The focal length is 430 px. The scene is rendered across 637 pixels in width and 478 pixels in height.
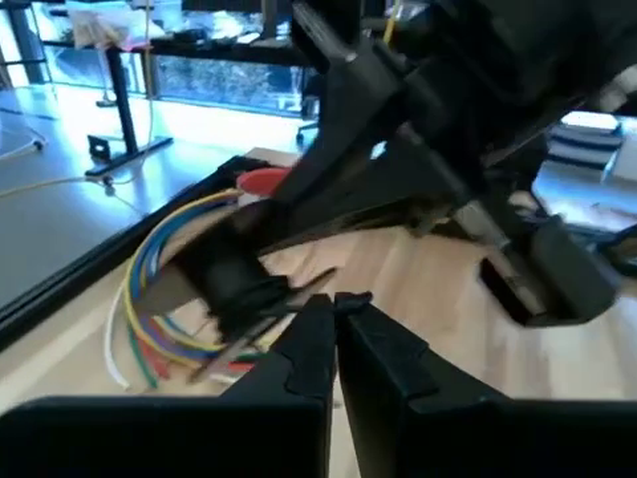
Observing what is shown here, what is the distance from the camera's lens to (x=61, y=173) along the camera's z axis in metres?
2.712

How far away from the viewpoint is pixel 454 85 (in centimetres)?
16.3

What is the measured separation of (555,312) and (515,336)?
0.288 meters

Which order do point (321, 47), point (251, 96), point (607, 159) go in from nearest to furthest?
point (321, 47) → point (607, 159) → point (251, 96)

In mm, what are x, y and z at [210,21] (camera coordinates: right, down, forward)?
(-615, -1226, 2387)

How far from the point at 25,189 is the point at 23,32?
2.443 meters

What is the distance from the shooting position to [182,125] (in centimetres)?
361.8

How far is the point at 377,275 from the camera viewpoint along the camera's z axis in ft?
1.604

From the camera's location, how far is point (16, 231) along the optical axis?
2078mm

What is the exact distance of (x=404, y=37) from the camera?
169 mm

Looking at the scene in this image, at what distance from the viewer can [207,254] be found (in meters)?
0.154

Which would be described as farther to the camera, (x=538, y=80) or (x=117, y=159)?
(x=117, y=159)

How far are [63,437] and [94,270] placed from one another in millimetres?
475

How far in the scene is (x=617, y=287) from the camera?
0.144 meters

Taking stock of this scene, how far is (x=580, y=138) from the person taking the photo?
277.3 centimetres

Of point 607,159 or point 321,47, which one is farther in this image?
point 607,159

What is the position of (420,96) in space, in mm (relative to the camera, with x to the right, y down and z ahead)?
(38, -54, 166)

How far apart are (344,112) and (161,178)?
2790mm

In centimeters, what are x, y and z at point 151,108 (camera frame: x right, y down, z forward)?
(-147.7, -115.6, 369.4)

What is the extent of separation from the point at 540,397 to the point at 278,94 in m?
3.597

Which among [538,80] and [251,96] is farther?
[251,96]

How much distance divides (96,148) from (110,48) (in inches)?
43.01

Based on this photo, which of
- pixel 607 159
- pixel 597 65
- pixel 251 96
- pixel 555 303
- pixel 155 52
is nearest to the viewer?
pixel 597 65
